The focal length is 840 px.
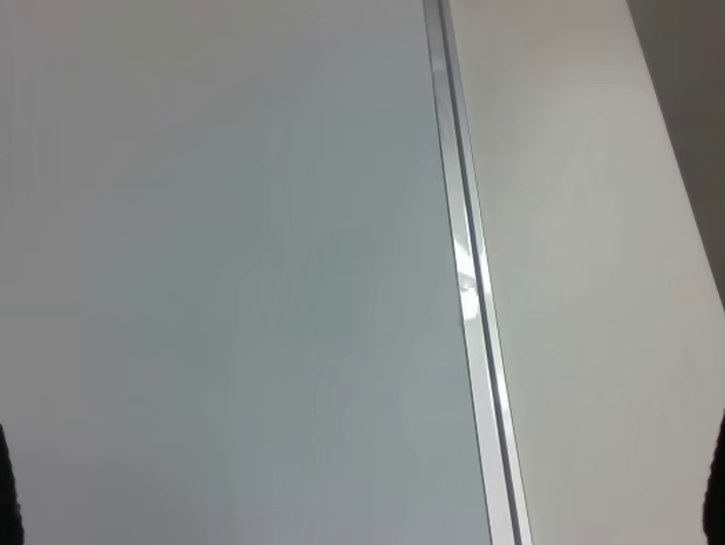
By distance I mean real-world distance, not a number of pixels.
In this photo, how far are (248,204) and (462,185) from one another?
123 millimetres

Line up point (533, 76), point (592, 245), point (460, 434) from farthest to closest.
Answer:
1. point (533, 76)
2. point (592, 245)
3. point (460, 434)

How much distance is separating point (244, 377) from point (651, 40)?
1.940 ft

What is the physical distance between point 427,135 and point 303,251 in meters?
0.114

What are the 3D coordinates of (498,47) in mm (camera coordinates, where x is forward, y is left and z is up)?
(557, -90, 148)

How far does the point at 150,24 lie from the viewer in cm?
52.0

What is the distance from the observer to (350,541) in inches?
14.28

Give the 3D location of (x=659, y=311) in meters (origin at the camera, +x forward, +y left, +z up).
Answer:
(0.452, -0.158, -0.021)

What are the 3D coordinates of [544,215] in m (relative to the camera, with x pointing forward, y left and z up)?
(0.480, -0.103, 0.032)

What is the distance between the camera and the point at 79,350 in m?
0.397

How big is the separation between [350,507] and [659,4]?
0.593 m

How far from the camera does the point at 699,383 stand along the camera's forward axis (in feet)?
1.408

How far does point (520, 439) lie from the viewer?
399mm

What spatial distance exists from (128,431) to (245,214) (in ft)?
0.441

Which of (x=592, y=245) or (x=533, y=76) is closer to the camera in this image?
(x=592, y=245)

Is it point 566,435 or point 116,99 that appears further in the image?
point 116,99

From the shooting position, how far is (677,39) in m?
0.807

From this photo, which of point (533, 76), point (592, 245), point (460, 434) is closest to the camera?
point (460, 434)

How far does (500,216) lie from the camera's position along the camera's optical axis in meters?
0.475

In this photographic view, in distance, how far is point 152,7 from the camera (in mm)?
529

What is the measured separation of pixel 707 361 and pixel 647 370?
34 mm

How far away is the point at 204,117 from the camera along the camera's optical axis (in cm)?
48.4

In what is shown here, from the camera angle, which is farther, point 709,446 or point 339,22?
point 339,22
